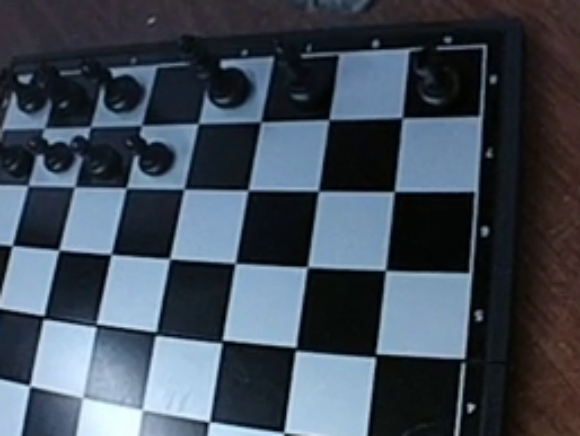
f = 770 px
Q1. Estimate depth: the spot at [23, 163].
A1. 37.6 centimeters or so.

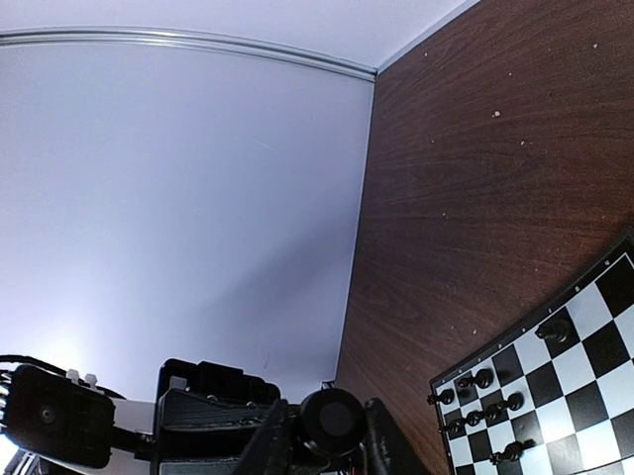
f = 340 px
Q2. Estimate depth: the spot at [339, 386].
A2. 65.1 centimeters or so.

